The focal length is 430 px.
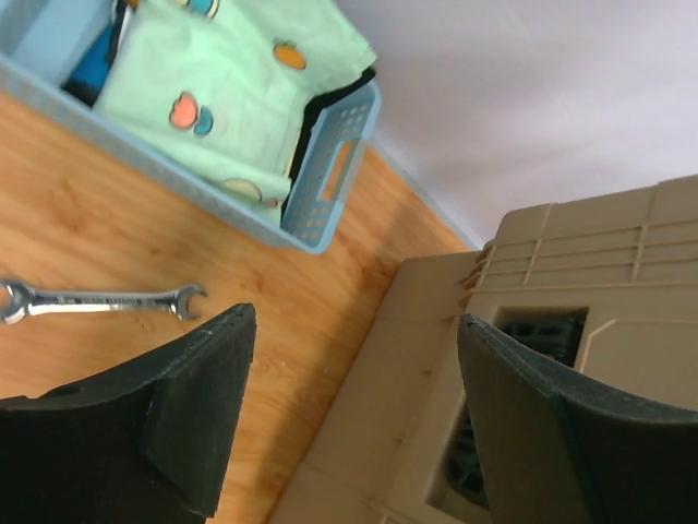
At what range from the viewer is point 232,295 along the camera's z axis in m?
0.446

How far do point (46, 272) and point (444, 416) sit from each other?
0.336m

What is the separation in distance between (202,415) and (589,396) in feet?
0.279

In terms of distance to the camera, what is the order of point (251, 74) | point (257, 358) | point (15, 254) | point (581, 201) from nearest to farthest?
point (15, 254) < point (581, 201) < point (251, 74) < point (257, 358)

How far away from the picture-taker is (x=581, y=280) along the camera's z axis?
0.324 metres

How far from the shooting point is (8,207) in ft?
1.047

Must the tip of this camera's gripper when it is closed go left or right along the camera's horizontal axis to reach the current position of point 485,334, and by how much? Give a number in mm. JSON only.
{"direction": "right", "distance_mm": 37}

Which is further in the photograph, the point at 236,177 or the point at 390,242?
the point at 390,242

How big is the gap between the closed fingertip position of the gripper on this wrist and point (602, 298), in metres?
0.235

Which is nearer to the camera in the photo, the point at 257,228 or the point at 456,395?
the point at 456,395

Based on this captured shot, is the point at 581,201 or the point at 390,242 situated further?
the point at 390,242

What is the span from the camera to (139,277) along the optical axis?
15.07 inches

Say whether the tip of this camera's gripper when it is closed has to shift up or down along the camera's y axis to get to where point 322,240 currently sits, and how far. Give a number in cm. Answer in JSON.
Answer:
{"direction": "up", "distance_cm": 4.3}

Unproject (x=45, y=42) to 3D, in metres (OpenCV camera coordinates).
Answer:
(-0.244, -0.175, 0.330)

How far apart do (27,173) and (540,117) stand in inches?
19.25

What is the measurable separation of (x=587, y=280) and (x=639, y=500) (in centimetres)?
29.8

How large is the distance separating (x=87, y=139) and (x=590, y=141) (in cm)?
50.1

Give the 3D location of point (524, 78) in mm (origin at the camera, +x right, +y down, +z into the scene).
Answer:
(171, -190, 429)

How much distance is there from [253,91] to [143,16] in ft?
0.369

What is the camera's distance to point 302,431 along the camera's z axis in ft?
1.649

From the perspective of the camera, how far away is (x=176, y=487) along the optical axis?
89 millimetres

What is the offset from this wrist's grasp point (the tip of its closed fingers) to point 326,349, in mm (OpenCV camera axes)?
(-35, 86, 381)

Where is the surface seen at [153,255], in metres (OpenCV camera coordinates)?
(-0.187, -0.009, 0.391)

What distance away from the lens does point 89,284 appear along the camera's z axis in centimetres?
35.6

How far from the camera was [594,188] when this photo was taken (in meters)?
0.540

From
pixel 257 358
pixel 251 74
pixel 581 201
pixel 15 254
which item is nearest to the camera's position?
pixel 15 254

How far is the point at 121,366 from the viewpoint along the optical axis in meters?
0.093
